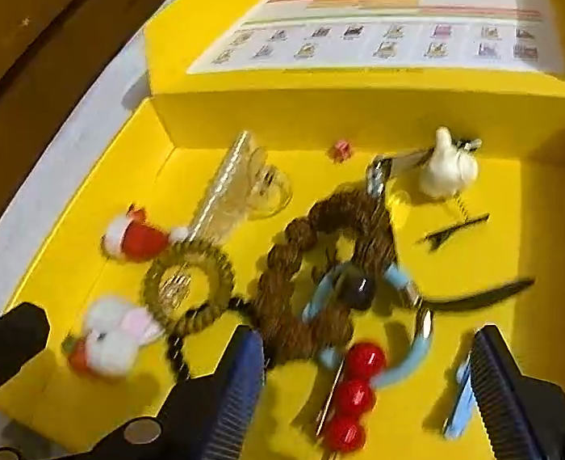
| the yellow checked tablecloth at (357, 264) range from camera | not visible |
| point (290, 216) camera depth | 32.7cm |
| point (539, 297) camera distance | 23.7cm |
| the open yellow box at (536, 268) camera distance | 24.8cm |
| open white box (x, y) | not in this picture |
